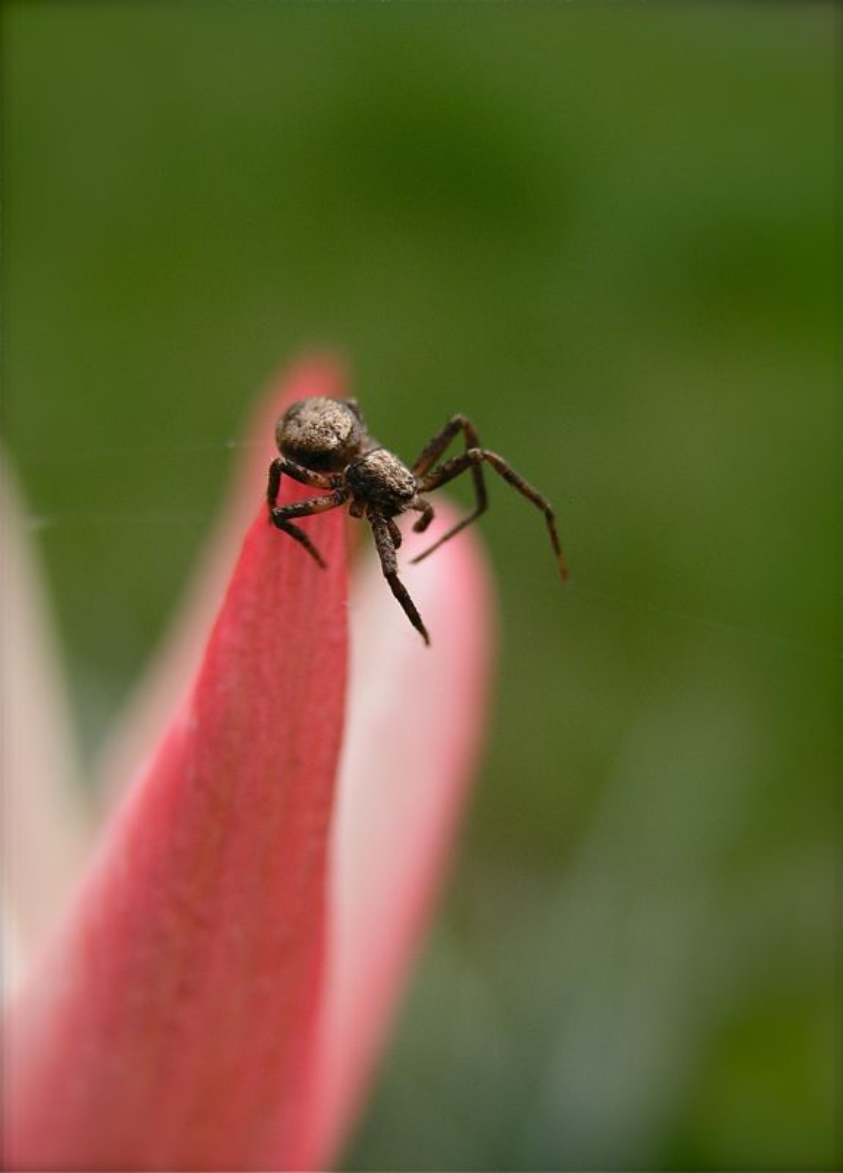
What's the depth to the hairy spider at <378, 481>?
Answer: 102 mm.
